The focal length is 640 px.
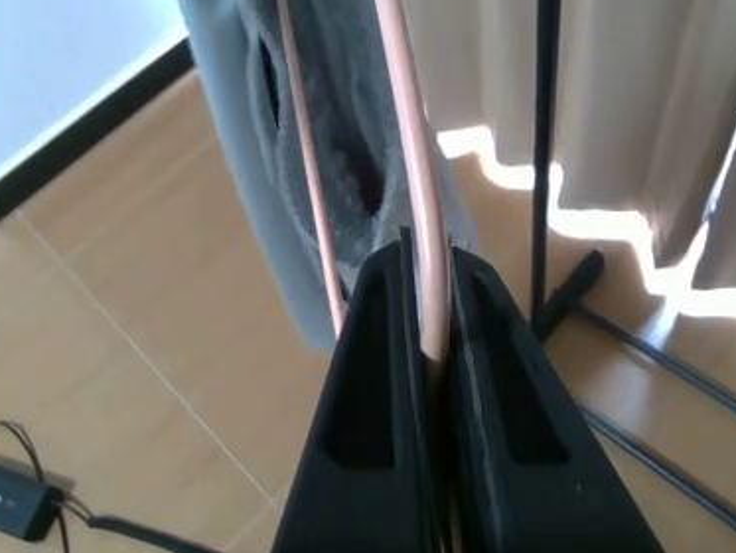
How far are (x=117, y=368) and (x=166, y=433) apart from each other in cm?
20.4

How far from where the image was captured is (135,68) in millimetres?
1763

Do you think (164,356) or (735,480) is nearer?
(735,480)

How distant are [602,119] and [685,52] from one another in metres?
0.23

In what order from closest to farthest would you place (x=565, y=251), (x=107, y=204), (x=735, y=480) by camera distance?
1. (x=735, y=480)
2. (x=565, y=251)
3. (x=107, y=204)

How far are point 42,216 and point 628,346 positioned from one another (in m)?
1.40

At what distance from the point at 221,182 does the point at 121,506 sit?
2.450 feet

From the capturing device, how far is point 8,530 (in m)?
1.13

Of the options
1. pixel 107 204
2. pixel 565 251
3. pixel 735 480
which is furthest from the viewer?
pixel 107 204

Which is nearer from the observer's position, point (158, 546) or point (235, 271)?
point (158, 546)

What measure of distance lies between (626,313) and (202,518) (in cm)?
85.2

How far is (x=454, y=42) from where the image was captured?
113.2 centimetres

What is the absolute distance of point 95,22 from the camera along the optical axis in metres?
1.62

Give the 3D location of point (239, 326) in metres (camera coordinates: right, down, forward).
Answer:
(-0.261, 0.104, 1.312)

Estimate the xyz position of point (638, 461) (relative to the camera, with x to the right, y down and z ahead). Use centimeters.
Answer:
(44.3, 30.2, 102.1)

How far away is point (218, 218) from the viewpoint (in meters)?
1.47

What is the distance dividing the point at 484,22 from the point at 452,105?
269 mm

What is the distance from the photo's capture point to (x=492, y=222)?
134.5cm

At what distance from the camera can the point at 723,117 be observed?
2.662 feet

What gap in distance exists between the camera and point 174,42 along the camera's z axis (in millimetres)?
1811

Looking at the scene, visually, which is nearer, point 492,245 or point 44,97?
point 492,245

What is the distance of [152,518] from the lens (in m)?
1.15

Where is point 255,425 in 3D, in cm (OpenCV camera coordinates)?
(-21.0, 28.1, 119.7)
